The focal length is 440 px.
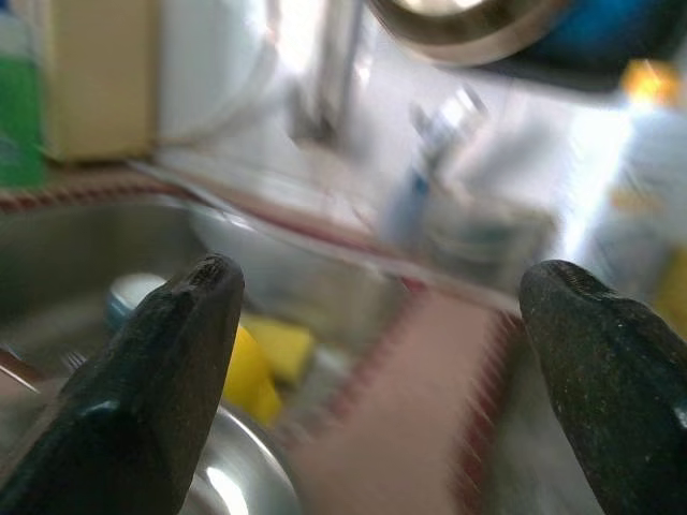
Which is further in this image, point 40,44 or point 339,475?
point 40,44

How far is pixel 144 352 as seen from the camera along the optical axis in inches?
2.41

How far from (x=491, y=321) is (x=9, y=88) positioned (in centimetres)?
51.4

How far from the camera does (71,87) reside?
512 millimetres

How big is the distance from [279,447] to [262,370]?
22.1 cm

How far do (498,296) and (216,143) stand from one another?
445 mm

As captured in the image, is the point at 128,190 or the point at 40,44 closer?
the point at 40,44

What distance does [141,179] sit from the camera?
58.5cm

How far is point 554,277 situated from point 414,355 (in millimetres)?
232

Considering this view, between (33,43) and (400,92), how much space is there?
39.0 centimetres

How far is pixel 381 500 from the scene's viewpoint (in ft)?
0.64

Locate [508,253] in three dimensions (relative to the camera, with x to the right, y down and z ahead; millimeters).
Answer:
(154, 2, 401)

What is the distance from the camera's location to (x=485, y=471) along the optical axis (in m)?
0.23

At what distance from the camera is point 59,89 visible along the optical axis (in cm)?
50.1

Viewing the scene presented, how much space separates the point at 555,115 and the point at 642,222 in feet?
0.48

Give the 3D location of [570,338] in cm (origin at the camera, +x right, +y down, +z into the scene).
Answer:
(4.2, 1.6, 8.0)

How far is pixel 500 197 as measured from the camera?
49.0 cm

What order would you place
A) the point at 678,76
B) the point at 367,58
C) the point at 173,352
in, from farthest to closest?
the point at 367,58
the point at 678,76
the point at 173,352

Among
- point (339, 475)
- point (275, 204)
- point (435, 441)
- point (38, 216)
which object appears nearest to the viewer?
point (339, 475)

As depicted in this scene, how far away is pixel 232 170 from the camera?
2.063ft

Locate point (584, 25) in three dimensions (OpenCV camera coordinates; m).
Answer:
(0.213, -0.200, 0.379)

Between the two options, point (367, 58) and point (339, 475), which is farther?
point (367, 58)

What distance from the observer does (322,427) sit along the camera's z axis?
0.23m
